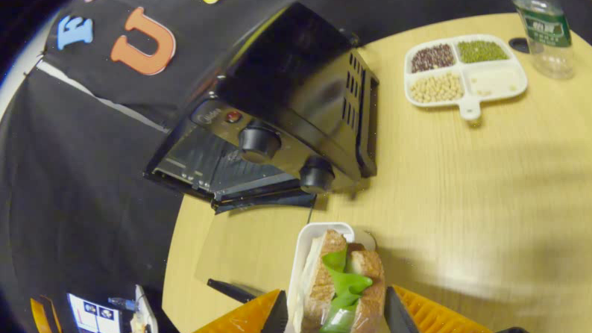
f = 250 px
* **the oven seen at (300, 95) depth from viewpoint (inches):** 8.3
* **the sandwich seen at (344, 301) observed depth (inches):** 3.9
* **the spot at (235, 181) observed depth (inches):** 17.2
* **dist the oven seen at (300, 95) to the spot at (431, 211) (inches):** 6.8
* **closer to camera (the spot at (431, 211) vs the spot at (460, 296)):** spot at (460, 296)
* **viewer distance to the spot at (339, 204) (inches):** 11.4
